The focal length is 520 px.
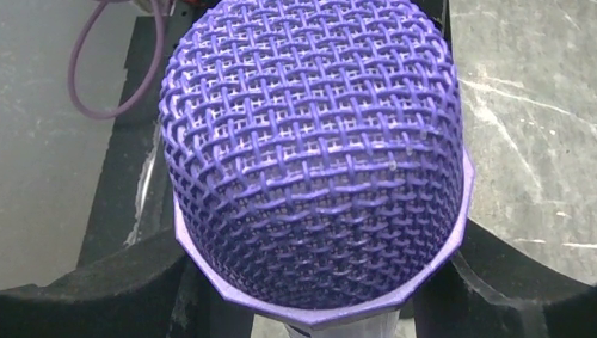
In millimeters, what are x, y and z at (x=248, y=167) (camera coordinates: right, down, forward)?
(-6, 0, 64)

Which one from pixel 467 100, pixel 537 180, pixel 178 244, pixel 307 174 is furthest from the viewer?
pixel 467 100

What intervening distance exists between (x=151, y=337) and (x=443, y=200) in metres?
0.042

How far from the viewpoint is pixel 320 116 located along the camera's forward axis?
0.211ft

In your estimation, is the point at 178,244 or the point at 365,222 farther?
the point at 178,244

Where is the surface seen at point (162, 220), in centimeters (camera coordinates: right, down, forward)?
(-13.1, 4.9, 52.9)

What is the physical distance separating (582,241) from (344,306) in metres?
0.430

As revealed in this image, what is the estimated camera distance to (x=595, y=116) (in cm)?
45.1

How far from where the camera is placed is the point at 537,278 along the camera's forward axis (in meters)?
0.072

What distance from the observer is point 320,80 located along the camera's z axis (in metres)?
0.066

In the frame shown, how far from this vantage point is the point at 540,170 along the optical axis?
0.453 metres

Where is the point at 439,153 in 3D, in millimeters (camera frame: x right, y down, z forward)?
(19, -2, 67)

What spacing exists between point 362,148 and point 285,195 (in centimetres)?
1.1

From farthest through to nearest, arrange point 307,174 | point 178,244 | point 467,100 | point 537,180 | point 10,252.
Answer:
point 10,252 → point 467,100 → point 537,180 → point 178,244 → point 307,174

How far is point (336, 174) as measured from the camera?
62 mm

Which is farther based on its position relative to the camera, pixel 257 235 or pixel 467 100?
pixel 467 100

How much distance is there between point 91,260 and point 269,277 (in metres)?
0.508

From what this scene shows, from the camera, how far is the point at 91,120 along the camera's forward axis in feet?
1.897

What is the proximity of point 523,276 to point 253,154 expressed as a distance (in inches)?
1.69

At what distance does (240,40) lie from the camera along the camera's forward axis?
7.1cm

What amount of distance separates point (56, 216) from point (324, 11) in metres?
0.551

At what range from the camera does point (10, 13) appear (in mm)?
645

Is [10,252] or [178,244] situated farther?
[10,252]
